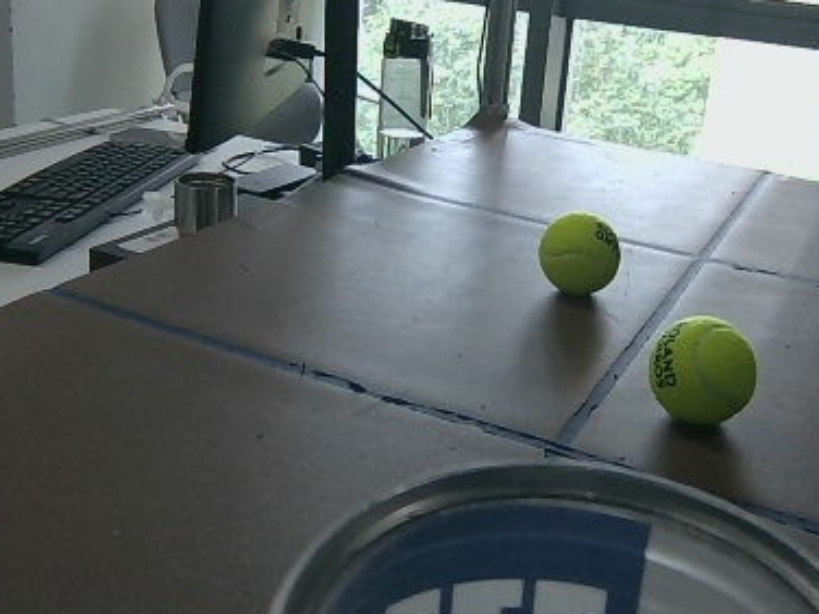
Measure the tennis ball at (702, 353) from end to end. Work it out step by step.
Physical size ≈ 6.5 cm
Endpoints: (702, 316), (702, 423)
Size in the image = 423 − 316 = 107 px
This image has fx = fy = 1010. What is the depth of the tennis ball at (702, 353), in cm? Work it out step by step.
Depth = focal length × physical size / size in the image = 1010 × 6.5 / 107 = 61.4 cm
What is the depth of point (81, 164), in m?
1.326
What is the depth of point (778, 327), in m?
0.806
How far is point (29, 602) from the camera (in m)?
0.431
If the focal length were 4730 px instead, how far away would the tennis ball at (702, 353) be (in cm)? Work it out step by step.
Depth = focal length × physical size / size in the image = 4730 × 6.5 / 107 = 287.3 cm
